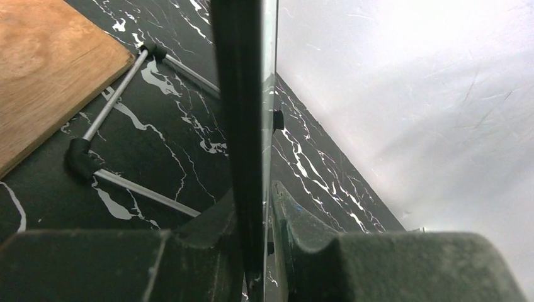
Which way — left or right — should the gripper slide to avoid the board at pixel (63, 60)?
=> right
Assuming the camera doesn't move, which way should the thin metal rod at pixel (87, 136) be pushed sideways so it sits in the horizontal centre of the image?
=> right
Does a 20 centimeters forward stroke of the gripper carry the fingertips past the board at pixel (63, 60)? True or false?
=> true
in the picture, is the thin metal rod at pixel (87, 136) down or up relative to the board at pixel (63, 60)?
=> down
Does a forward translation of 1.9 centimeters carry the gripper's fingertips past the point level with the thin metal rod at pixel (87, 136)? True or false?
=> false
